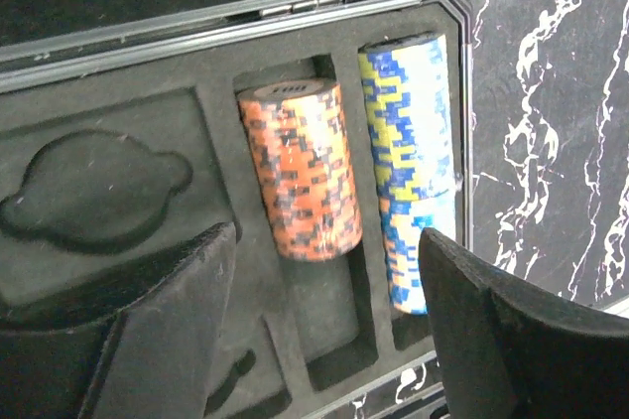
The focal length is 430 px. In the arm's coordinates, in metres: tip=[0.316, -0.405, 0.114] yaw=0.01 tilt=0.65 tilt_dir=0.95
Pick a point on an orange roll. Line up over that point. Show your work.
Orange roll: pixel (301, 171)
Spot straight below the gripper: (301, 210)
Gap right in the image: about 0.000 m
Gap up in the image: about 0.016 m
Image right, in the arm's axes = (cos(yaw), sin(yaw)) = (cos(0.01), sin(0.01)) = (1.000, 0.010)
Image up, in the arm's axes = (-sin(yaw), cos(yaw)) = (-0.010, 1.000)
Move = gap right * image right + gap up * image up = 0.000 * (1.000, 0.010) + 0.016 * (-0.010, 1.000) = (0.000, 0.016) m
Goal = tip + move = (0.316, -0.405) + (0.000, 0.016) = (0.316, -0.389) m
Length of the move = sqrt(0.000^2 + 0.016^2) = 0.016 m
Already lined up (within 0.02 m)? 0.016 < 0.02, so yes
